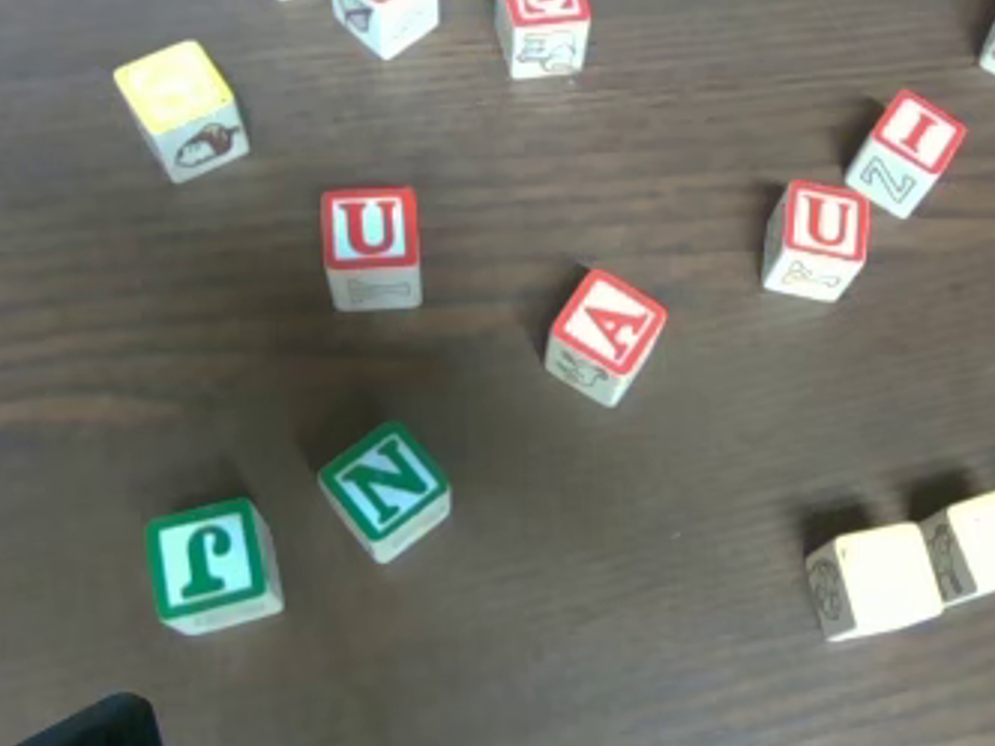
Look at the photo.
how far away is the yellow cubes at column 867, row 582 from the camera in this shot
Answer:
300 mm
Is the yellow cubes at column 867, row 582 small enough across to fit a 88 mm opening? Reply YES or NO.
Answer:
YES
